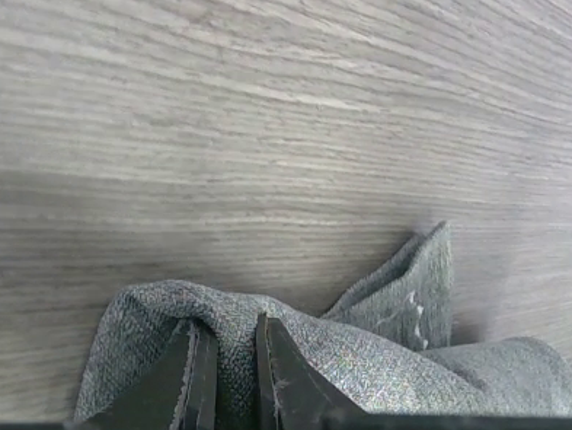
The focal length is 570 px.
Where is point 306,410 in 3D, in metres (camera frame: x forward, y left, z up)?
(0.083, -0.003, -0.029)

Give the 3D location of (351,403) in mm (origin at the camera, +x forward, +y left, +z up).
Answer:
(85, -10, -28)

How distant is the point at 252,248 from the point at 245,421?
0.059 metres

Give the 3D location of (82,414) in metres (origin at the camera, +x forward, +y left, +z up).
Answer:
(0.139, 0.052, -0.051)

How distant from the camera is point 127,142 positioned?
0.134m

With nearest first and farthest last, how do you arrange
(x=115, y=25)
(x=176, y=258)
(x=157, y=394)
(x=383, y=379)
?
(x=157, y=394), (x=115, y=25), (x=176, y=258), (x=383, y=379)

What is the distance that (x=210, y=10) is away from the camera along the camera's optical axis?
142 millimetres

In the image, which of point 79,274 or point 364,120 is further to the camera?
point 364,120

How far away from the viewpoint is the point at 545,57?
26.4 centimetres

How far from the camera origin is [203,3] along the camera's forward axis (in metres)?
0.140

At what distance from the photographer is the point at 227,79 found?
5.90 inches

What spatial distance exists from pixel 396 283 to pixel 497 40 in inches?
4.09

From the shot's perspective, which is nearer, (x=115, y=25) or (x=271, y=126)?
(x=115, y=25)

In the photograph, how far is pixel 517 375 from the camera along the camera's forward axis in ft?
0.813

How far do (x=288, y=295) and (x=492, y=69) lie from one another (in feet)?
0.417

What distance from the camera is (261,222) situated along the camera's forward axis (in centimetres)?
17.0

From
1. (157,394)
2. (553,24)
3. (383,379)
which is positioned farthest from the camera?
(553,24)

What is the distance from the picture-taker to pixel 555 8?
0.849 ft

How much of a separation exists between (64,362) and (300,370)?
2.65 inches

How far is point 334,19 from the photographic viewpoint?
0.560ft

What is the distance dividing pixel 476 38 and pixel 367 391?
0.453 feet

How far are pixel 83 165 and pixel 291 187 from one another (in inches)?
2.64

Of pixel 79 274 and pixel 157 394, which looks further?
pixel 79 274
